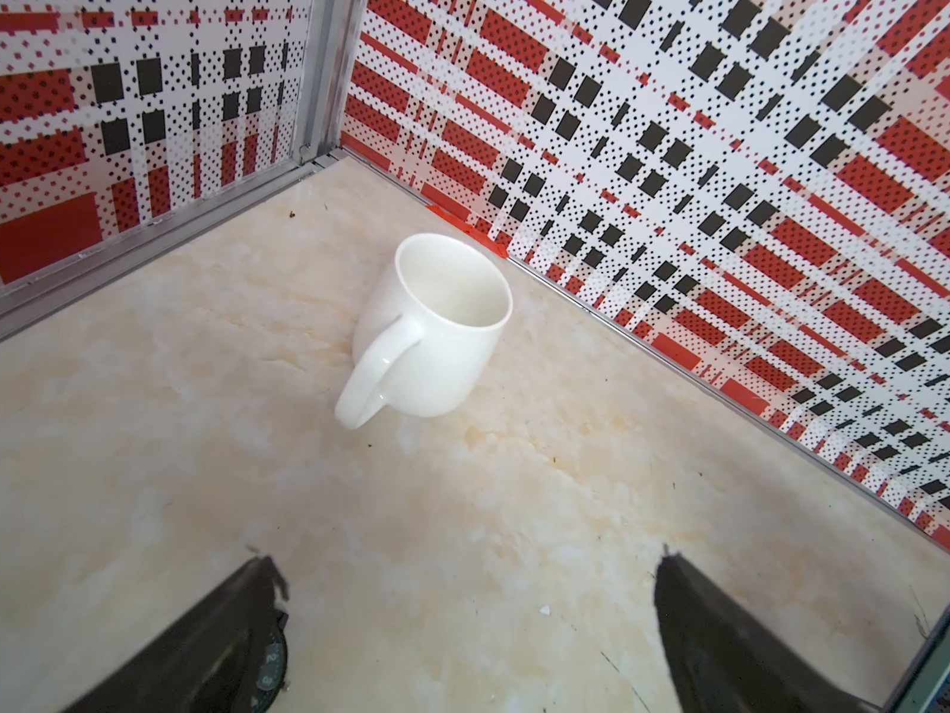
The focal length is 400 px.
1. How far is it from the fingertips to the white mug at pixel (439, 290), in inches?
8.5 in
